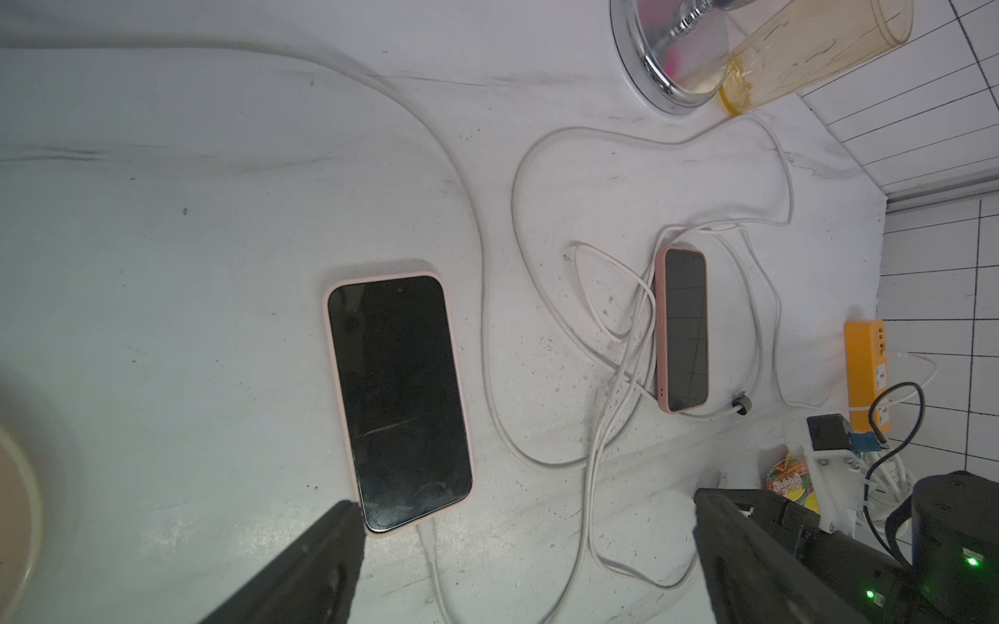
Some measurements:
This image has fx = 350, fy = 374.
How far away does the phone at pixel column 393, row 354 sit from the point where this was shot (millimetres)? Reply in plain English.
The depth of the phone at pixel column 393, row 354 is 226mm.

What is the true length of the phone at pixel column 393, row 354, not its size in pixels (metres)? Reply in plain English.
Based on the photo, the length of the phone at pixel column 393, row 354 is estimated at 0.152m.

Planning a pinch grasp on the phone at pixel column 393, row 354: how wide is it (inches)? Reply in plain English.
The phone at pixel column 393, row 354 is approximately 3.0in in width.

